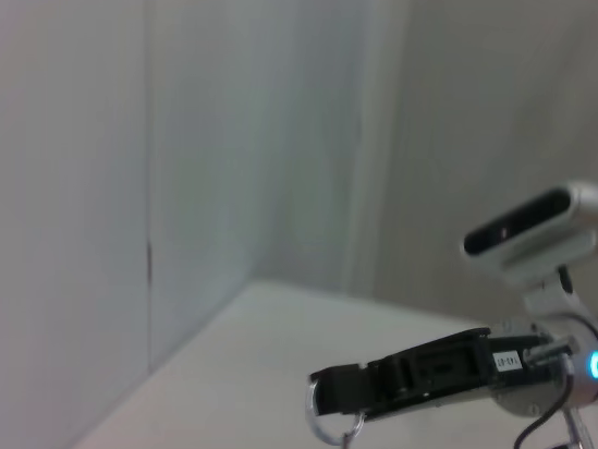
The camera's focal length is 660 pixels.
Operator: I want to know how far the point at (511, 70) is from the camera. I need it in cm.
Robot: 136.7 cm.
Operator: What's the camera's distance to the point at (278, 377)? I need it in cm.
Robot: The point at (278, 377) sits about 71.2 cm away.
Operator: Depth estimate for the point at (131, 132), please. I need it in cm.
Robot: I'd say 54.7 cm.
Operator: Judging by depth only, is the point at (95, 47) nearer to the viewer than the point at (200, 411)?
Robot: Yes.
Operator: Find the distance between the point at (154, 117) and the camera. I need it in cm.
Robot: The camera is 57.4 cm from the point at (154, 117).
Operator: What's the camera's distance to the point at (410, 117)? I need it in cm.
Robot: I'd estimate 142.9 cm.
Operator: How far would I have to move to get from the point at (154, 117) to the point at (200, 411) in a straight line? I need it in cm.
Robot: About 28.5 cm apart.
